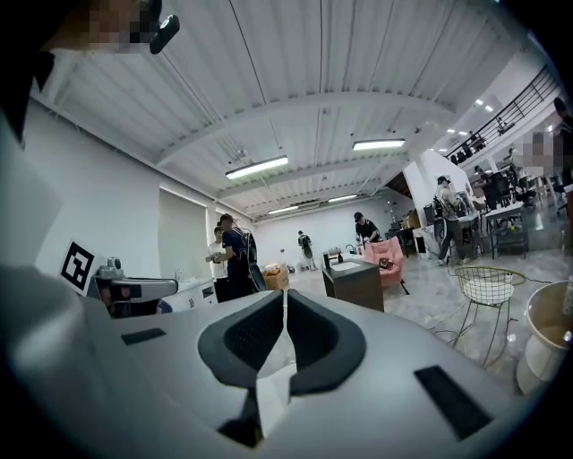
In this image, the depth of the surface at (333,119) is roughly 5.9ft.
The scene depth at the surface at (171,261) is 6.2ft.
The 3D distance between the surface at (333,119) and the surface at (205,113) comes to 6.2ft.
Between the surface at (405,179) and the surface at (194,210), the one closer to the camera is the surface at (194,210).
The camera's distance to the surface at (279,203) is greater than its distance to the surface at (205,113) by 11.5ft.
In this image, the depth of the surface at (384,130) is roughly 6.7ft.
The surface at (405,179) and the surface at (384,130) are 9.5ft apart.
